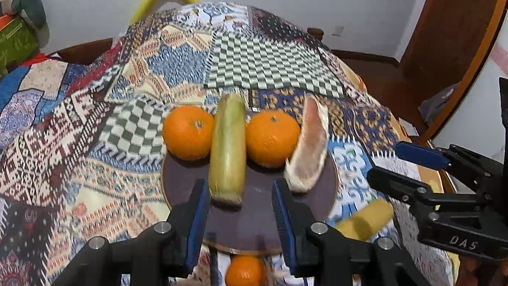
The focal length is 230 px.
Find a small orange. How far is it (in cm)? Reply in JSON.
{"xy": [187, 129], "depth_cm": 22.8}
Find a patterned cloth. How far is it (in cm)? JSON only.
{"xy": [77, 177], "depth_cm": 19.2}
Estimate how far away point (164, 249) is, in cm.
6.9
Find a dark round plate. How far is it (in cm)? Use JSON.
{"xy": [246, 230], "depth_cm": 20.1}
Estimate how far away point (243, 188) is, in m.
0.210
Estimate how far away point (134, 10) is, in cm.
114.7
